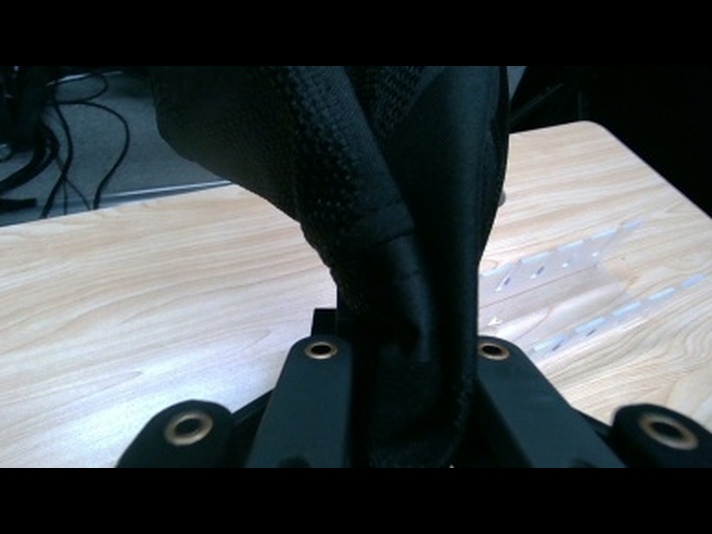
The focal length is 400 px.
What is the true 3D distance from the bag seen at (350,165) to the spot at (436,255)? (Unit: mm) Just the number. 22
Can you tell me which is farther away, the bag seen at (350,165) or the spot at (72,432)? spot at (72,432)
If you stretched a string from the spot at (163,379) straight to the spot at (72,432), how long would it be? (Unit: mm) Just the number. 73
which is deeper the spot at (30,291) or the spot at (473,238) spot at (30,291)
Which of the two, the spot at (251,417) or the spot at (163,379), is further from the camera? spot at (163,379)
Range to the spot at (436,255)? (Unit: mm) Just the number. 71
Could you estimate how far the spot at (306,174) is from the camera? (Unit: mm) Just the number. 70
